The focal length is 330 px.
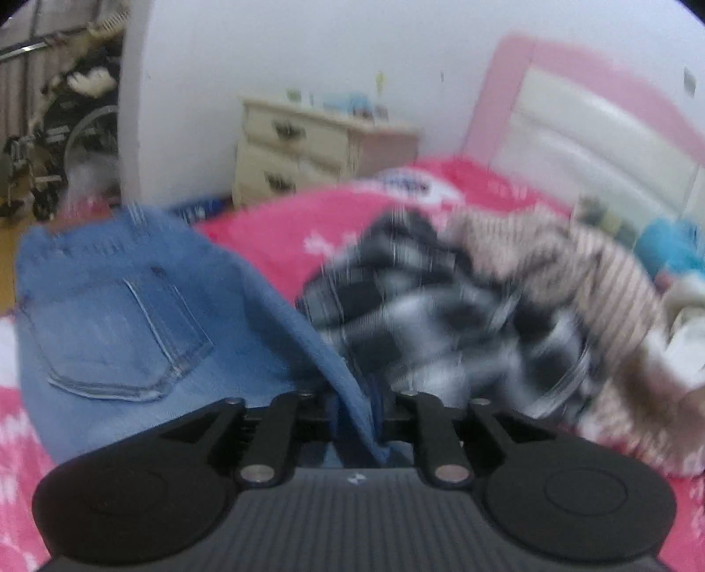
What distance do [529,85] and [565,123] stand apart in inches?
6.78

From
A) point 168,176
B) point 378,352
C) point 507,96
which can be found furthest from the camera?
point 168,176

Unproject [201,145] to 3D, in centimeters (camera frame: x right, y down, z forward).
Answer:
(-62.6, -62.7, 112.3)

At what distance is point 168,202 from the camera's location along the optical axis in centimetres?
116.4

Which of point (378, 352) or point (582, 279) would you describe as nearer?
point (378, 352)

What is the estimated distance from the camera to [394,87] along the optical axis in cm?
111.0

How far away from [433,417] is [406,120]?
1301 mm

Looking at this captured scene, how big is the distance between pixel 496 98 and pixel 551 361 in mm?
1007

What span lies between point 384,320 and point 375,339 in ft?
0.057

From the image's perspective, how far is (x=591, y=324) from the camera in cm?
25.5

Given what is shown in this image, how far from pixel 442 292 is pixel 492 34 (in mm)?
1142

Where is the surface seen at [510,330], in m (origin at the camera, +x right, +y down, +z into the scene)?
(0.118, 0.024, 0.230)

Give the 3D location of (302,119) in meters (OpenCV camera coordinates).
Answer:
(-0.167, -0.566, 0.914)

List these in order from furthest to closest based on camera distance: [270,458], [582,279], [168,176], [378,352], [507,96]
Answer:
[168,176], [507,96], [582,279], [378,352], [270,458]

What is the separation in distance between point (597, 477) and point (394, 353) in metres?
0.177

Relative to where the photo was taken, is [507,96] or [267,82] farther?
[267,82]

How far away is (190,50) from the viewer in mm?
813

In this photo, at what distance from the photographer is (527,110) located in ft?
2.654

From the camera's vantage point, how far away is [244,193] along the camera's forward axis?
3.961 ft

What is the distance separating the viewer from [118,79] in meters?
0.850

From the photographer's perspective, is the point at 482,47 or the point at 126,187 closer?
the point at 482,47

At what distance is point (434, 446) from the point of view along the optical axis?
70mm

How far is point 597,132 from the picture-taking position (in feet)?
2.275
